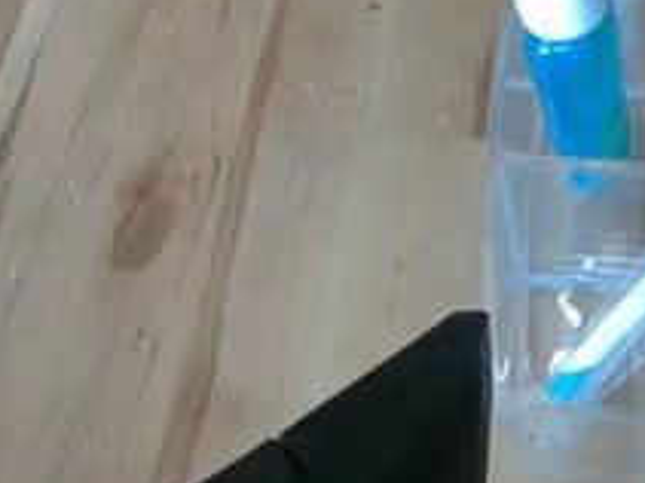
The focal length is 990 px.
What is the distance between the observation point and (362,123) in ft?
1.11

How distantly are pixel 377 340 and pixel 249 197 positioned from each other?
0.07m

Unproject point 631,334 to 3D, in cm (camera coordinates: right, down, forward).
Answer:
(7.6, 2.4, 23.7)

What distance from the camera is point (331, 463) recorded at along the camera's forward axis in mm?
75

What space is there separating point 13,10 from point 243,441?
186mm

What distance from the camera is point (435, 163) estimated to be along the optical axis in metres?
0.33

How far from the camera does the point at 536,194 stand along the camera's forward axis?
0.31 meters

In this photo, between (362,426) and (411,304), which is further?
(411,304)

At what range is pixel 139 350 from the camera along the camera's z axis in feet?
1.06

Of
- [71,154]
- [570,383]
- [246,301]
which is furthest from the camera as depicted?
[71,154]

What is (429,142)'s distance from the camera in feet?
1.08

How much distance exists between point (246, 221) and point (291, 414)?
66mm

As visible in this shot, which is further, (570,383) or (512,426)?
(512,426)

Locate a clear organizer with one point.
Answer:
(640,423)

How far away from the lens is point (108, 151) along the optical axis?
0.35 meters

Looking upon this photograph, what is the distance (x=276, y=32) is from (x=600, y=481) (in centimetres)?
19.1

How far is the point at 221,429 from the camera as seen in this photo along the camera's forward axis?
0.31 metres

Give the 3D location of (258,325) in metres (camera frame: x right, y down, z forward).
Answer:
(-0.018, 0.025, 0.316)
